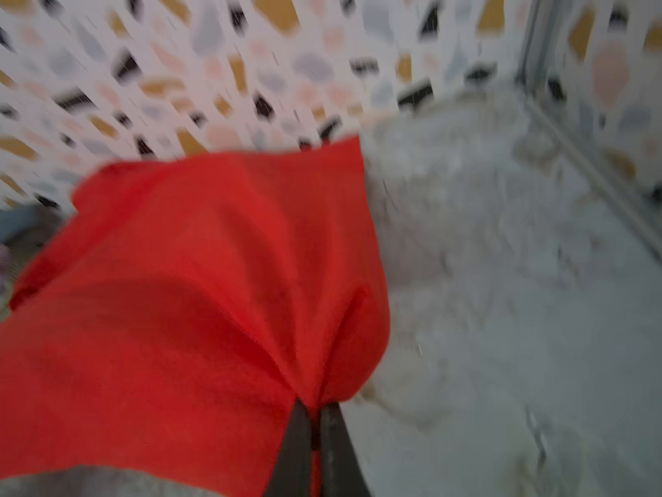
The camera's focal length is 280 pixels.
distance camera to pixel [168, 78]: 40.0 centimeters
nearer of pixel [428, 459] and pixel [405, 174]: pixel [428, 459]
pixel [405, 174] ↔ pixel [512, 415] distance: 27.7 centimeters
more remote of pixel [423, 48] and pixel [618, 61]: pixel [423, 48]
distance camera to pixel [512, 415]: 23.4 centimeters
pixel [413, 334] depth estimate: 28.6 centimeters
